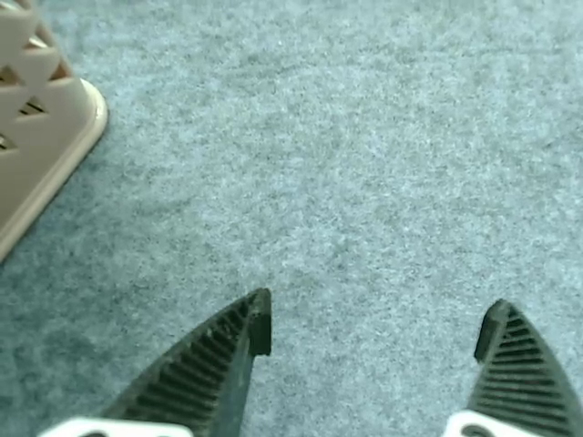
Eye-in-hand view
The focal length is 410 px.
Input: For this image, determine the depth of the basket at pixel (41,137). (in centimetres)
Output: Close to 14.9 centimetres.
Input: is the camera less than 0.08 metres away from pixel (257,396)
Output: no
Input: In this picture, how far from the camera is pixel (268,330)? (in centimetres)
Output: It's 11.5 centimetres away.
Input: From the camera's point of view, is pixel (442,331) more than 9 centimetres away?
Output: yes
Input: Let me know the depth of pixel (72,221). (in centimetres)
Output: Its depth is about 16.3 centimetres.
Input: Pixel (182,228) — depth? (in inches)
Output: Somewhere near 6.6 inches.
